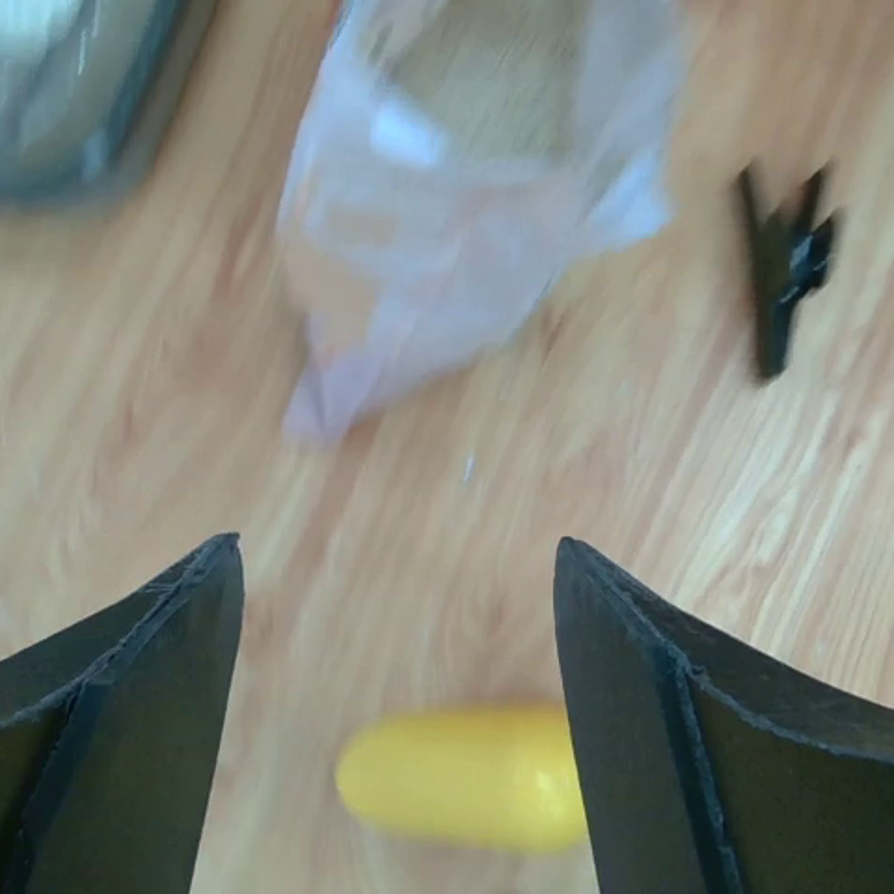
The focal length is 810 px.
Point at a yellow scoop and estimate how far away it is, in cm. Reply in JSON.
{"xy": [457, 777], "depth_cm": 33.5}
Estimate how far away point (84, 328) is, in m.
0.417
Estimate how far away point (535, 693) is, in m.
0.366
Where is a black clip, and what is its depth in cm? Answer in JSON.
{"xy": [792, 246], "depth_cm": 33.7}
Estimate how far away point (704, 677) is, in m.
0.085
